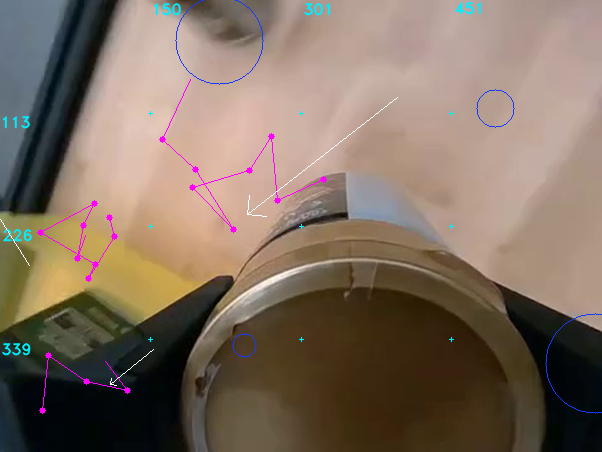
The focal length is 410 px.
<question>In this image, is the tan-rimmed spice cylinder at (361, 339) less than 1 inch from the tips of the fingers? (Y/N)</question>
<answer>N</answer>
